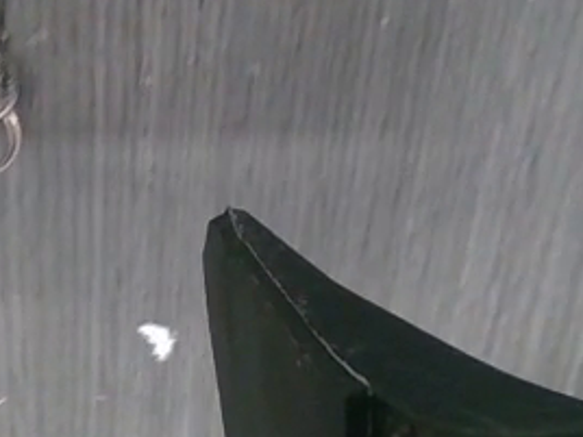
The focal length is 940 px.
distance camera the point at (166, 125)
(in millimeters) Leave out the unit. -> 170
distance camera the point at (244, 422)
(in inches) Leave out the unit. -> 4.7
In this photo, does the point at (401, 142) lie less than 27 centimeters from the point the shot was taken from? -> Yes.
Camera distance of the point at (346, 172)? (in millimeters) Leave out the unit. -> 184
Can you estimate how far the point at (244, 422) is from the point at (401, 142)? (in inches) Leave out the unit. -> 3.1
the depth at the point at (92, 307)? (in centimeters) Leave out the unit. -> 19.0
